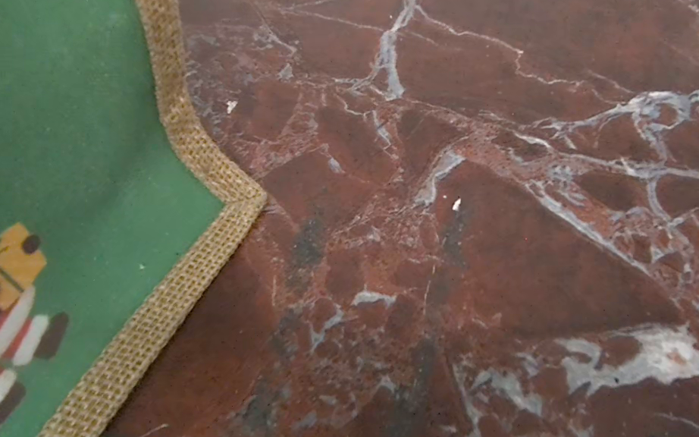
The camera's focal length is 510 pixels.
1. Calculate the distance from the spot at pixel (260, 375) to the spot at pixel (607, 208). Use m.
Looks like 0.145m.
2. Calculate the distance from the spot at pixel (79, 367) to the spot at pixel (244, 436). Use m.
Looks like 0.052m.
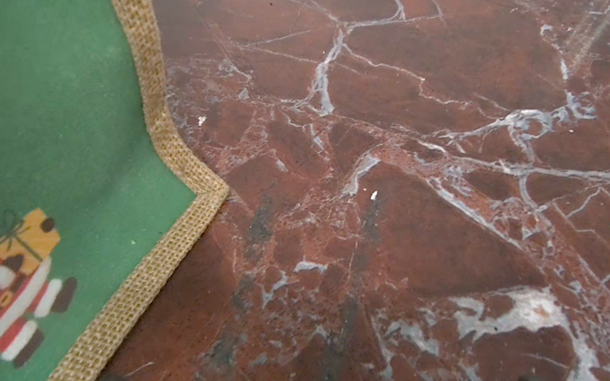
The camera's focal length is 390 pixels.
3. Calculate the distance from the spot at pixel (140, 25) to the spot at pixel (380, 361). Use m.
Looks like 0.148m.
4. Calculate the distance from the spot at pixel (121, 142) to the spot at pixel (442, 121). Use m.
Looks like 0.172m.
